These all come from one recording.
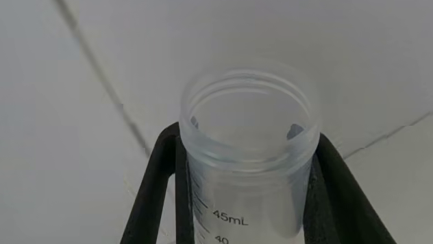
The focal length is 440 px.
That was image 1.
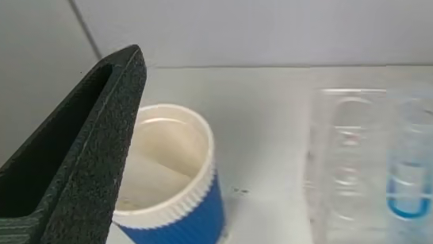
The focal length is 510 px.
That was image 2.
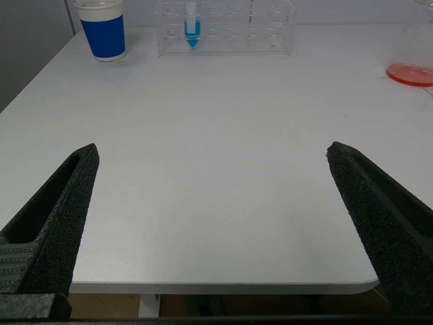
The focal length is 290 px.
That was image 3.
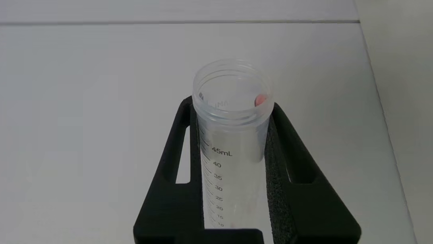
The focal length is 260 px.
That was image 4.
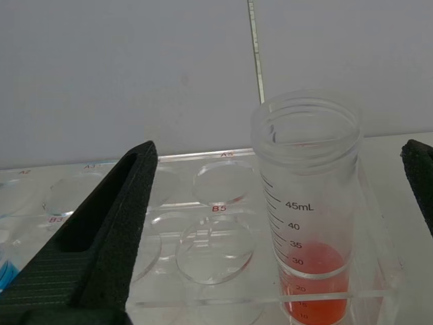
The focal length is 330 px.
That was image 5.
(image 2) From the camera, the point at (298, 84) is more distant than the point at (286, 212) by 0.083 metres.
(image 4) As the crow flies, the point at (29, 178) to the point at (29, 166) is 0.015 metres.
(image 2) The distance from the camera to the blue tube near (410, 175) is 0.328 metres.
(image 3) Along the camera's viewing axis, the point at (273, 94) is 0.414 metres out.
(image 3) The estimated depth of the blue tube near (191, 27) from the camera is 0.507 metres.
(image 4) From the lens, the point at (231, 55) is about 0.376 metres away.
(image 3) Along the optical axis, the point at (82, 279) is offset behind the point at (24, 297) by 0.150 metres.
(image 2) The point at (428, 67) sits 0.437 metres from the camera.
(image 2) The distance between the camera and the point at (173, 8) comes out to 0.460 metres.
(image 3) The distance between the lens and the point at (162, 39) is 0.521 metres.
